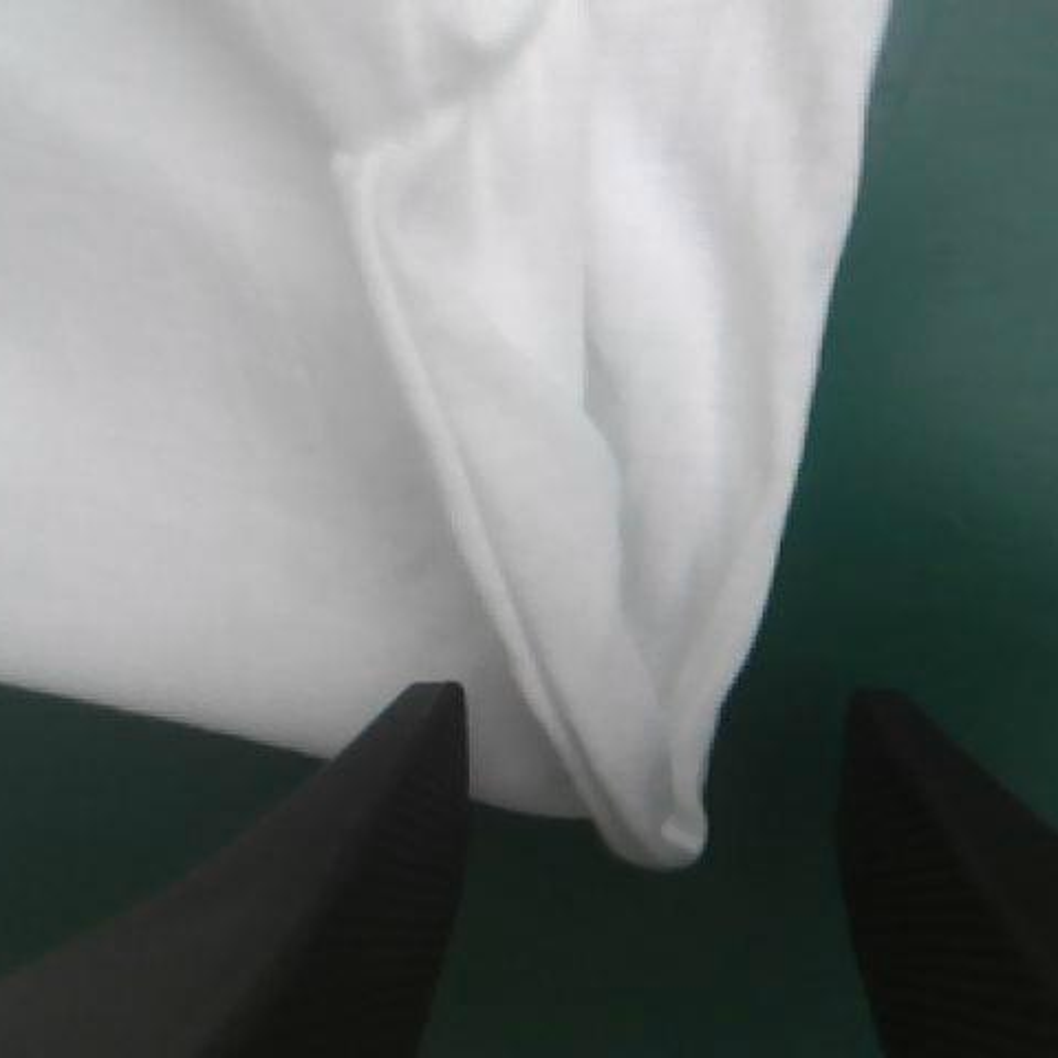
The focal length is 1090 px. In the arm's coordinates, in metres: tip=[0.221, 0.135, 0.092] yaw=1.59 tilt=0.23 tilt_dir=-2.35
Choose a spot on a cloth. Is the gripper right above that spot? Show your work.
Cloth: pixel (382, 329)
Spot straight below the gripper: (660, 740)
Error right in the image ≈ -0.033 m
Error up in the image ≈ 0.047 m
Image right, in the arm's axes = (cos(yaw), sin(yaw)) = (cos(1.59), sin(1.59)) = (-0.019, 1.000)
Image up, in the arm's axes = (-sin(yaw), cos(yaw)) = (-1.000, -0.019)
Move = error right × image right + error up × image up = -0.033 × (-0.019, 1.000) + 0.047 × (-1.000, -0.019) = (-0.046, -0.034) m
New position = tip + move = (0.221, 0.135) + (-0.046, -0.034) = (0.175, 0.101) m
Distance to move = √((-0.046)² + (-0.034)²) = 0.057 m
Lined up (within 0.02 m)? 0.057 ≥ 0.02, so no
